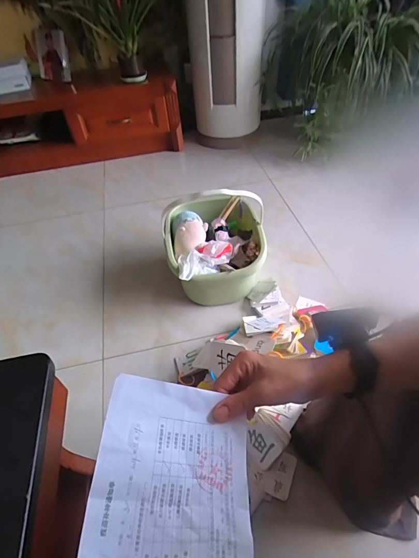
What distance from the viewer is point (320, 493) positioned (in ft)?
2.327

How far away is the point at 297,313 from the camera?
102.2cm

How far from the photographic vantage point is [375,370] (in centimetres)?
36.1

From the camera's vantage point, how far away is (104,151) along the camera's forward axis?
1672 mm

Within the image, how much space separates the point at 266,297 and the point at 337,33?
1.203 metres

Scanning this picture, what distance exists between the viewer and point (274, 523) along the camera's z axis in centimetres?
68.1

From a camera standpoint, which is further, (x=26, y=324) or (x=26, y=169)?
(x=26, y=169)

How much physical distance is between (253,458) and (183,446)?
48.9 cm

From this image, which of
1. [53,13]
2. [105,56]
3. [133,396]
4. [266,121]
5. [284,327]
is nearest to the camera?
[133,396]

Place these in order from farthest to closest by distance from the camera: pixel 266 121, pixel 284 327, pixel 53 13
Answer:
pixel 266 121
pixel 53 13
pixel 284 327

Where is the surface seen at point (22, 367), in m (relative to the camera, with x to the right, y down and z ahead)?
(-0.196, 0.092, 0.347)

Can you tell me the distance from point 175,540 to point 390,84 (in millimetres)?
1711

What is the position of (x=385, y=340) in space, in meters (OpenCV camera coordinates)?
(0.195, 0.068, 0.368)

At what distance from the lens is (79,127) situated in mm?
1579

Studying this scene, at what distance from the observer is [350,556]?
0.644 m

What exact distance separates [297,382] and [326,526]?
0.532m

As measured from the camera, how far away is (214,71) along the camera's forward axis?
4.512ft

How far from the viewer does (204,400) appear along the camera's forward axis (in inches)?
13.85

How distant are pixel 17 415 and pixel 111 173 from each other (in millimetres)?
1457

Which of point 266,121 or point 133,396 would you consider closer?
point 133,396

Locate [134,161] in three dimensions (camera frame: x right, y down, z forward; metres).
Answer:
(-0.379, -0.590, 1.673)

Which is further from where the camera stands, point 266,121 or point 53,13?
point 266,121

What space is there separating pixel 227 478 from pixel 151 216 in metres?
1.221
